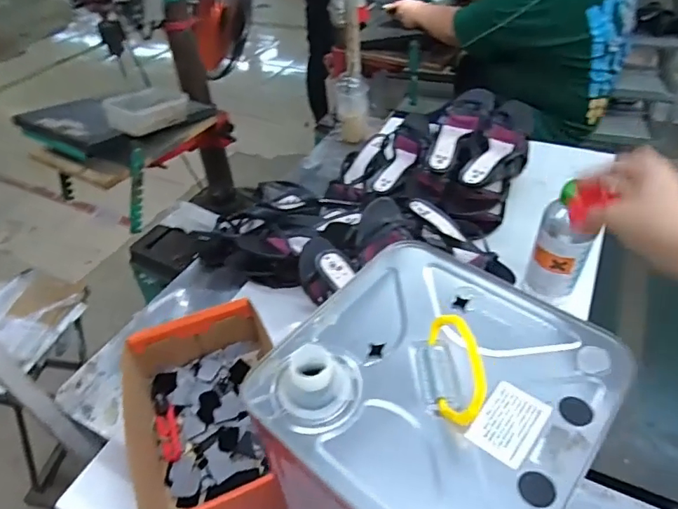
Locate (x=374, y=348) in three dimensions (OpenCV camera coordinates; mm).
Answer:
(31, 81, 423)

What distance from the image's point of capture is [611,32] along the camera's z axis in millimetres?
1228

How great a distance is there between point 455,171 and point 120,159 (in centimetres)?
73.6

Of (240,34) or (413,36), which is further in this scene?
(240,34)

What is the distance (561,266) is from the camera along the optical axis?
2.696 feet

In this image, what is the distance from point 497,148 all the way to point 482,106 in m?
0.126

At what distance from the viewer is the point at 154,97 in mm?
1111

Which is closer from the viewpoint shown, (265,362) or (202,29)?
(265,362)

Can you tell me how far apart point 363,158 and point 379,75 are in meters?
1.117

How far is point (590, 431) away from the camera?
0.356 meters

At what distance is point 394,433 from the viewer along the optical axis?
370mm

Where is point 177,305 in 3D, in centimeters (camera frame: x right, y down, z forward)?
(-30.5, 9.6, 93.1)

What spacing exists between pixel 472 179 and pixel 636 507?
1.910 feet

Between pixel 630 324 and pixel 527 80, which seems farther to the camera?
pixel 527 80

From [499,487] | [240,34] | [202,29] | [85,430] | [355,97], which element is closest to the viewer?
[499,487]

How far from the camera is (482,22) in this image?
1.311 m

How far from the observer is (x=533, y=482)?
0.335 meters

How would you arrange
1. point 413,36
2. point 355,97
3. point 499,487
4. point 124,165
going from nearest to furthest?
point 499,487
point 124,165
point 355,97
point 413,36

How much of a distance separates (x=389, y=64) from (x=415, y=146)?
27.82 inches

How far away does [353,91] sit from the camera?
4.355 ft

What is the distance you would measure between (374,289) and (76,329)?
3.268 feet

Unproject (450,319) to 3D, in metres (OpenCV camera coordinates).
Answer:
(0.092, 0.053, 0.405)

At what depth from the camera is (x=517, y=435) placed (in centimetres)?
36.0
